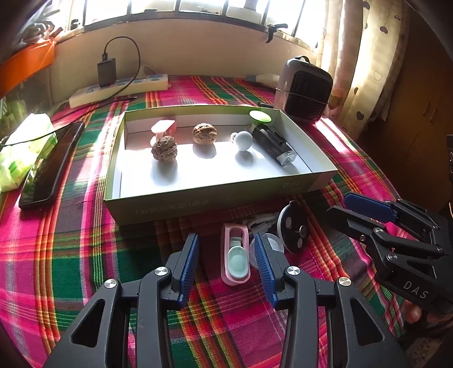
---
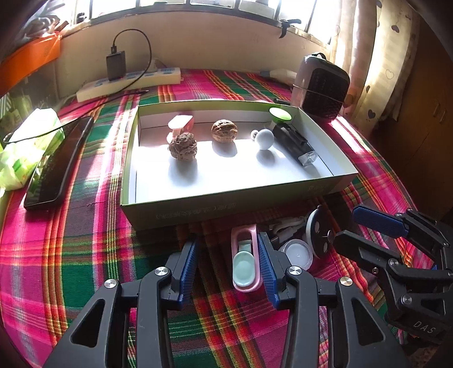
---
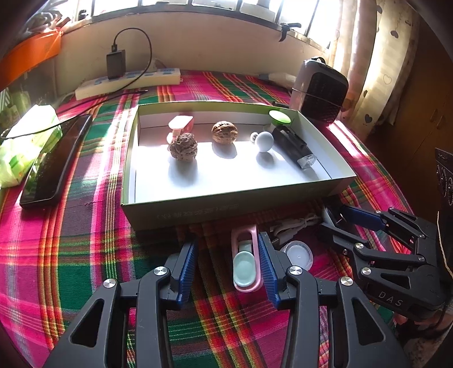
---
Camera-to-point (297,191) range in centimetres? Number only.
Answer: 14.3
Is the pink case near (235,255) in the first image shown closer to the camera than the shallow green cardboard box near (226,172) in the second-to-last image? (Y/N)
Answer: Y
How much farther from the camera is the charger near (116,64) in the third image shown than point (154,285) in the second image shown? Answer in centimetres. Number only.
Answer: 19.5
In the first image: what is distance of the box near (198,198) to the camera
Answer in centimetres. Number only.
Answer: 13.2
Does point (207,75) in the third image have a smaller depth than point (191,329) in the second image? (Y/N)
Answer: N
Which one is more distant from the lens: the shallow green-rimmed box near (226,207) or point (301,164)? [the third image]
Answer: point (301,164)
